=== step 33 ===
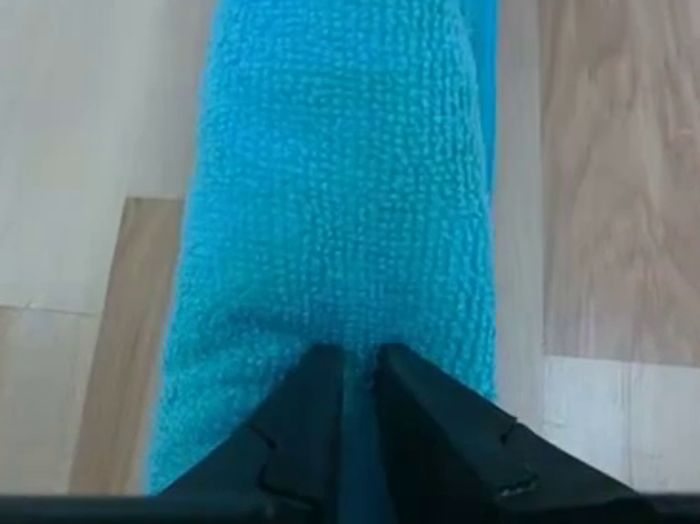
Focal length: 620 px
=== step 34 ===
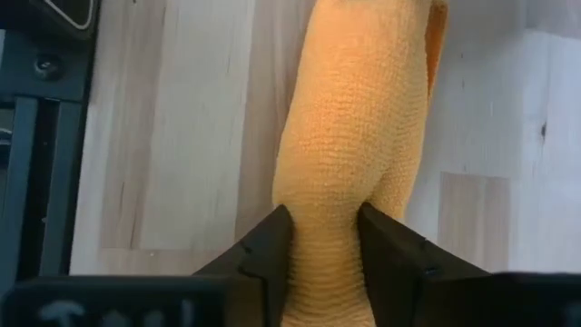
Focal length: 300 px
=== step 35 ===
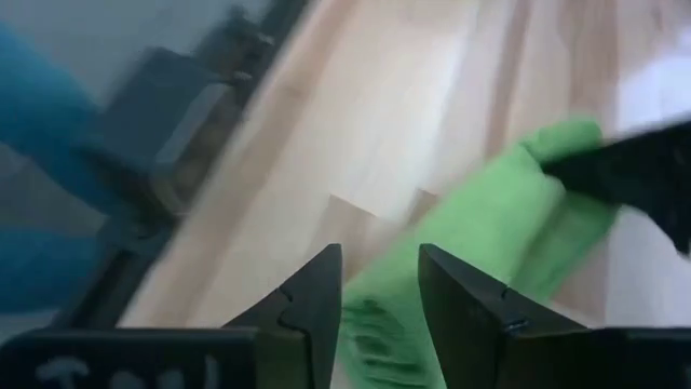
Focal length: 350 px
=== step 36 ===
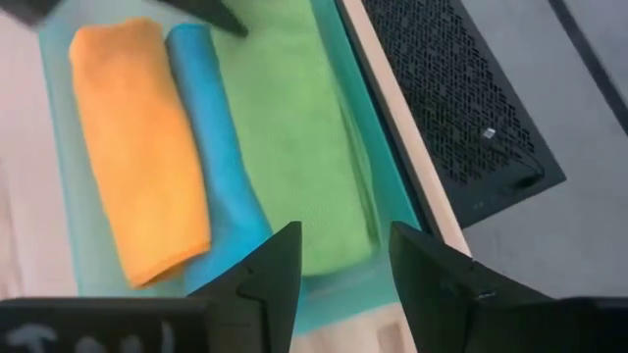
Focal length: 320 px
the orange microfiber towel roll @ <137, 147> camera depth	0.212 metres
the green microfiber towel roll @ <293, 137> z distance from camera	0.219 metres
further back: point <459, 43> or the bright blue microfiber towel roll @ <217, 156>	Point <459, 43>
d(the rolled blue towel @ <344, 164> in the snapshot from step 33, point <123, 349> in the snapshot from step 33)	0.057 metres
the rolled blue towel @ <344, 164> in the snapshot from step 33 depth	0.117 metres
